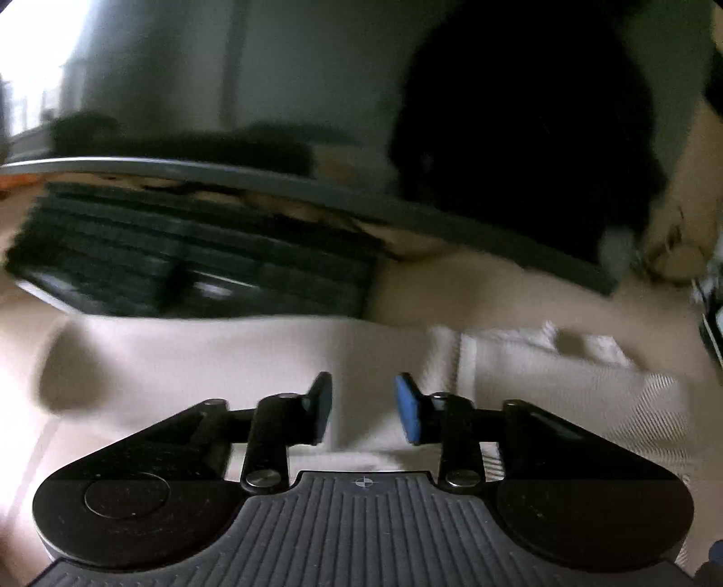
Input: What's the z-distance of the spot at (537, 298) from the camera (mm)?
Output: About 333mm from the camera.
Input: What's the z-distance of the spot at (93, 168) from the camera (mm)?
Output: About 244mm from the camera.
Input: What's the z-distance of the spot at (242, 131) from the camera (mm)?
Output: About 226mm from the camera.
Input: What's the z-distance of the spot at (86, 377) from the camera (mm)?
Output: About 188mm from the camera.
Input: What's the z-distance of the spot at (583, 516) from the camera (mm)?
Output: About 41mm from the camera.
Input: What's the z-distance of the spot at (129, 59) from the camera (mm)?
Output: About 190mm from the camera.
